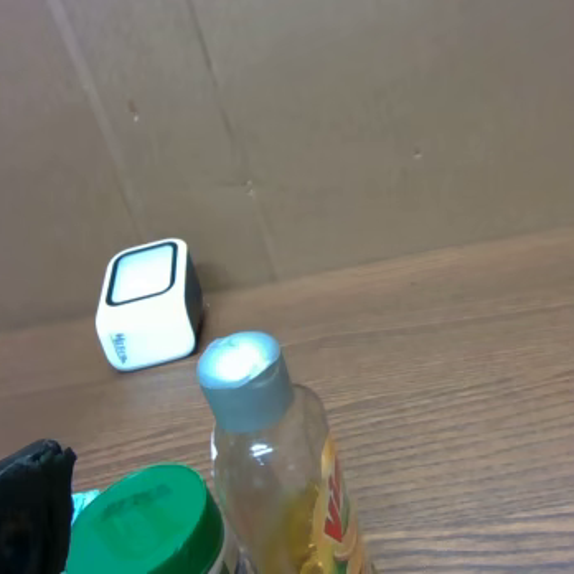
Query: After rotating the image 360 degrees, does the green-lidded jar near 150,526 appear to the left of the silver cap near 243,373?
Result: yes
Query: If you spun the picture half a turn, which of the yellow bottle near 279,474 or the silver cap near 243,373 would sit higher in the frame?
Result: the yellow bottle
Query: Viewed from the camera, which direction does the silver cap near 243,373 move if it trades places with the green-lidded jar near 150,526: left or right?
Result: left
